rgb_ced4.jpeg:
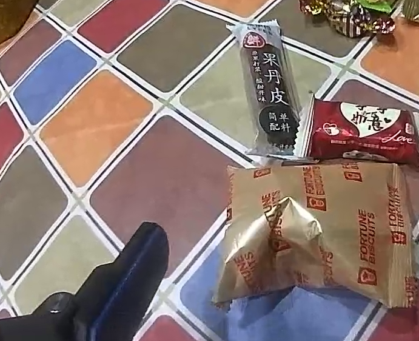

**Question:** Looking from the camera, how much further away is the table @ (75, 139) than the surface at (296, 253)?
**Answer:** 9.9cm

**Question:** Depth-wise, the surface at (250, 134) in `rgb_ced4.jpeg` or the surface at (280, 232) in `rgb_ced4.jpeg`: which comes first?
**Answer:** the surface at (280, 232) in `rgb_ced4.jpeg`

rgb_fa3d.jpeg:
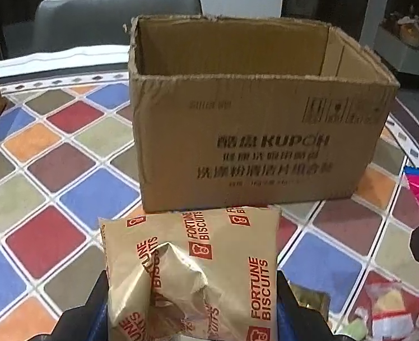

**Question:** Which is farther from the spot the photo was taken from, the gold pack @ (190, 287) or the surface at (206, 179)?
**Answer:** the surface at (206, 179)

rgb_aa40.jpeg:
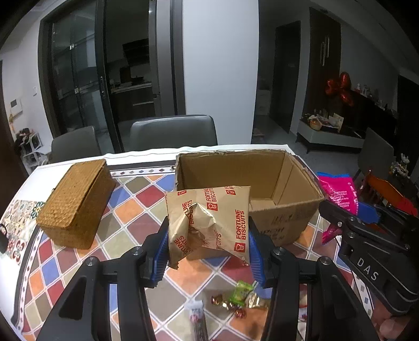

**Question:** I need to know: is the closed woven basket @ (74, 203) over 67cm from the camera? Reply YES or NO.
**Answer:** NO

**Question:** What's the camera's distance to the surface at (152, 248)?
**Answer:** 7.4cm

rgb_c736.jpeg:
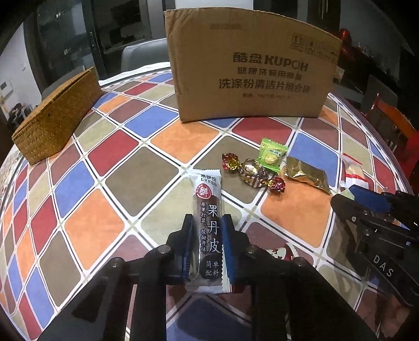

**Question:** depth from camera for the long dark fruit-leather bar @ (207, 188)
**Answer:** 12.5cm

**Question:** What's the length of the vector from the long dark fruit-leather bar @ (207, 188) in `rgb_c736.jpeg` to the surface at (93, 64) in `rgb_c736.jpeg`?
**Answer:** 170.5cm

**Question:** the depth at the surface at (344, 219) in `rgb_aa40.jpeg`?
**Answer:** 9.8cm

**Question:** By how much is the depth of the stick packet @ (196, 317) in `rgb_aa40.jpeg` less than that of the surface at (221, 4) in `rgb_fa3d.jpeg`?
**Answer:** 114.7cm

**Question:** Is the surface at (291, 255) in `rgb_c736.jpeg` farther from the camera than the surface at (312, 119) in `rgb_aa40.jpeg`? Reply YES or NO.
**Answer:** NO

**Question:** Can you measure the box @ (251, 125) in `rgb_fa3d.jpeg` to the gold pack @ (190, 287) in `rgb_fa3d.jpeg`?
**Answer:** 19.9cm

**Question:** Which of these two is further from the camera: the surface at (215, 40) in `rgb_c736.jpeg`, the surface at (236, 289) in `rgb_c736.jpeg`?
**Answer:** the surface at (215, 40) in `rgb_c736.jpeg`

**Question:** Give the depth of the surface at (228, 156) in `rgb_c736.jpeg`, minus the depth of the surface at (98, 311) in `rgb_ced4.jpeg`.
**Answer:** 6.7cm

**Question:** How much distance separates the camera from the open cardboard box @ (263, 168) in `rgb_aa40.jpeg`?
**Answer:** 33.9cm

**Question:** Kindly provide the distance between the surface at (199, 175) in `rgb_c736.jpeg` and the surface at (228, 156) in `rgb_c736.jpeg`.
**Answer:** 3.4cm

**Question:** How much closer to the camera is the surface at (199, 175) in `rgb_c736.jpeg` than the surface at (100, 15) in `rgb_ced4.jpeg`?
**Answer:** 15.9cm

